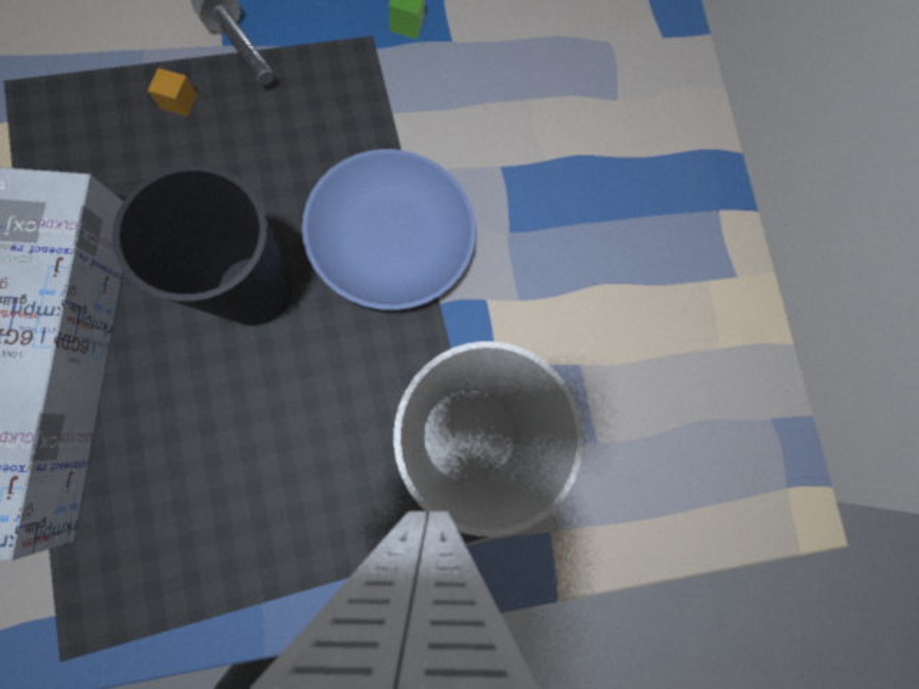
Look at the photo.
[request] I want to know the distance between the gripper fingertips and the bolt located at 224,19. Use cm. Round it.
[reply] Roughly 37 centimeters.
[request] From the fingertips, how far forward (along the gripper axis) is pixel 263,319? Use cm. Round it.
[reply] About 19 centimeters along the axis.
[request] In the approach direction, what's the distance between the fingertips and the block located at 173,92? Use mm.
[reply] Around 231 millimeters forward.
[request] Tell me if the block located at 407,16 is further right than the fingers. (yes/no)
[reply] no
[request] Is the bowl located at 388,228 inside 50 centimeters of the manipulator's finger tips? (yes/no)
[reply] yes
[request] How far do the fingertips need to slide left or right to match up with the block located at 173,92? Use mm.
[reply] 187 millimeters left, more or less.
